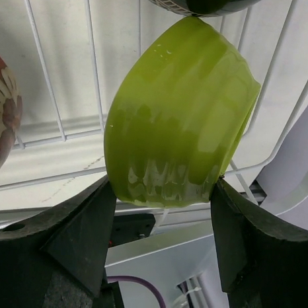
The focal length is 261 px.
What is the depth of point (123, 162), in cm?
11.4
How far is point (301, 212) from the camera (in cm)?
36.5
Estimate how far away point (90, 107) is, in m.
0.210
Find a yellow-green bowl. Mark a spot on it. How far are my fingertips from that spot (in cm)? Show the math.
Where the fingertips would meet: at (162, 180), depth ~ 14.9 cm
Yellow-green bowl: at (180, 117), depth ~ 10.5 cm
Ahead = object depth - fingertip depth = 10.5 - 14.9 = -4.4 cm
Right of the fingertips ~ 0.9 cm
Down from the fingertips ~ -3.1 cm
Total distance = sqrt(ahead**2 + right**2 + down**2) = sqrt((-4.4)**2 + 0.9**2 + (-3.1)**2) = 5.5 cm
